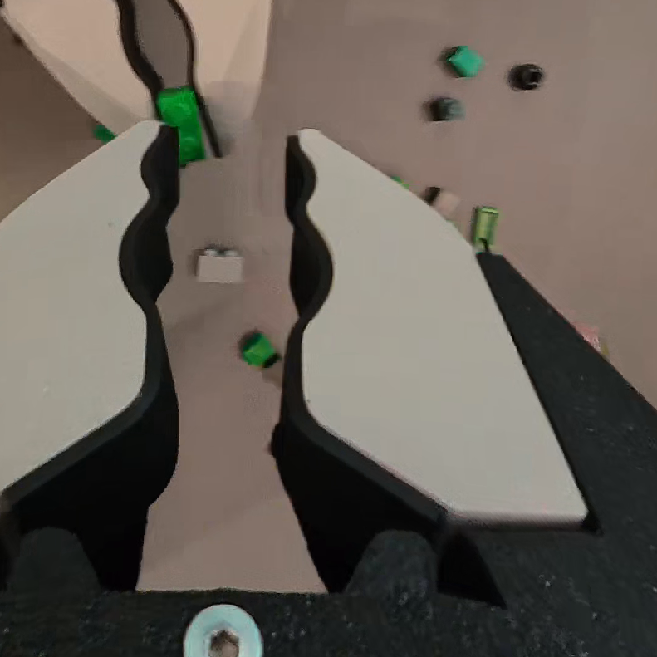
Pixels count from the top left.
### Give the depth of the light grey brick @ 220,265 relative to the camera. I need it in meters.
0.249

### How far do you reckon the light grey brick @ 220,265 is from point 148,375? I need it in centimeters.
17.7

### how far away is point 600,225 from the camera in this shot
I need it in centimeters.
28.4

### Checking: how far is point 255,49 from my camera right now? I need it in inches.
5.7

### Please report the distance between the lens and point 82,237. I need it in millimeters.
91

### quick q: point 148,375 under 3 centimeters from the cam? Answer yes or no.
no

